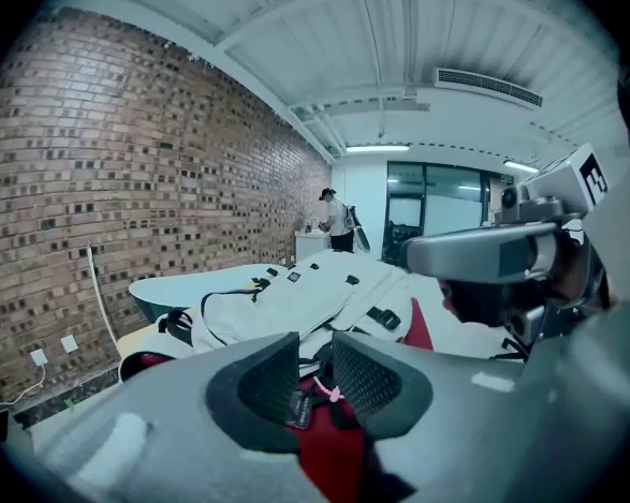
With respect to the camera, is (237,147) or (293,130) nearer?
(237,147)

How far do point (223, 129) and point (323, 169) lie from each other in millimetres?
2444

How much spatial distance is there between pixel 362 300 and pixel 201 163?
1430 millimetres

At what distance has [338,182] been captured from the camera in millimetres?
3745

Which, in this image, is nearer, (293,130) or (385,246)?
(293,130)

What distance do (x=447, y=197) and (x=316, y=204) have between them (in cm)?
308.0

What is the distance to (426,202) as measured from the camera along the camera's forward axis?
3.288 meters

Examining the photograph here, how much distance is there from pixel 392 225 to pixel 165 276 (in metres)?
3.675

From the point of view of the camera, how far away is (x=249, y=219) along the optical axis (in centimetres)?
159.6

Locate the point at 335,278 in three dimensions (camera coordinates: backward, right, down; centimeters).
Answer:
(-36.7, 4.7, 6.2)

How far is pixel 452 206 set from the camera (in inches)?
121.08

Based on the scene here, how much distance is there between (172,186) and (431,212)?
4452 millimetres

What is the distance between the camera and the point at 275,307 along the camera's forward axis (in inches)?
13.35

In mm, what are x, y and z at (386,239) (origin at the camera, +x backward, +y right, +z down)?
(-3433, 1596, -266)

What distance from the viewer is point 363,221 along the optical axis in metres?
3.693

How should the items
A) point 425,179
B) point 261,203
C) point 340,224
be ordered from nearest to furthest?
point 261,203 < point 340,224 < point 425,179

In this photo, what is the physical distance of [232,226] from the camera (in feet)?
4.602

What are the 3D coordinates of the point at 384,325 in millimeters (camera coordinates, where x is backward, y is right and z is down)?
(-233, 111, 118)

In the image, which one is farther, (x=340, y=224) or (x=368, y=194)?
(x=368, y=194)

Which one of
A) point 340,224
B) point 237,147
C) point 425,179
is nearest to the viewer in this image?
point 237,147

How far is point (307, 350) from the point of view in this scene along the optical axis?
0.212 meters

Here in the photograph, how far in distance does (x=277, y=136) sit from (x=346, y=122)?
1465 millimetres

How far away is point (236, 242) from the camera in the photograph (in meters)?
1.475
